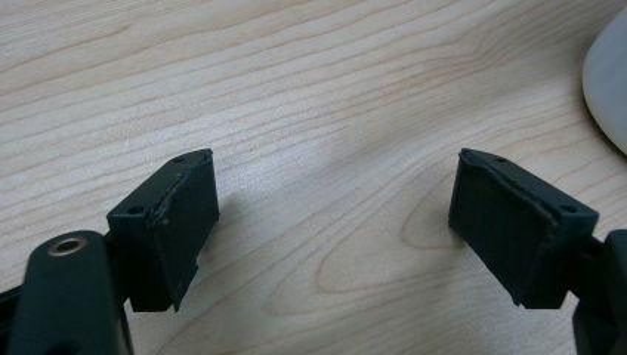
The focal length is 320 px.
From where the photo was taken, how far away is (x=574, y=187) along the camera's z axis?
0.353ft

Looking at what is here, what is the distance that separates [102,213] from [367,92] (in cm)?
10.0

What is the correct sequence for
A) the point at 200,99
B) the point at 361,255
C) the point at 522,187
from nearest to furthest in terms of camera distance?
the point at 522,187, the point at 361,255, the point at 200,99

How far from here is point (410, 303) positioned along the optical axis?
9.1cm

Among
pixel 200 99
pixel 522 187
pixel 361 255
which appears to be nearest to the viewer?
pixel 522 187

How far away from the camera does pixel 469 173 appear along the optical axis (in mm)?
84

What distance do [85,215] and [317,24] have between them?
4.48 inches

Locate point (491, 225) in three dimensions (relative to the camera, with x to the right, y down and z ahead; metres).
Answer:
(0.044, 0.012, 0.078)

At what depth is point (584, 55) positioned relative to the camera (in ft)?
0.44

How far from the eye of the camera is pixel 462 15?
0.469 ft

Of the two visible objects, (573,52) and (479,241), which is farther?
(573,52)

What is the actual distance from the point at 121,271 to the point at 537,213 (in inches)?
3.34

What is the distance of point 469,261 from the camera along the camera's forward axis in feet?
0.32

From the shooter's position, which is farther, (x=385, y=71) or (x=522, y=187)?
(x=385, y=71)

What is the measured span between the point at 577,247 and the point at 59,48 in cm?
18.1

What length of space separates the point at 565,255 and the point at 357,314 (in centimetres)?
5.1

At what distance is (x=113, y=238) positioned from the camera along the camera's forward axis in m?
0.06

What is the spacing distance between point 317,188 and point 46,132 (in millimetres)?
98

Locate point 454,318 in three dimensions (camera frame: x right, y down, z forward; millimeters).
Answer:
(40, 40, 90)

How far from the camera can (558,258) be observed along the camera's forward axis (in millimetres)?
64

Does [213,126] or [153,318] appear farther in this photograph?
[213,126]

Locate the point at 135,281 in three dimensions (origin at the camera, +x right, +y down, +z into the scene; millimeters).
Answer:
(-37, 22, 66)

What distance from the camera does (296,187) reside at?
0.11 m
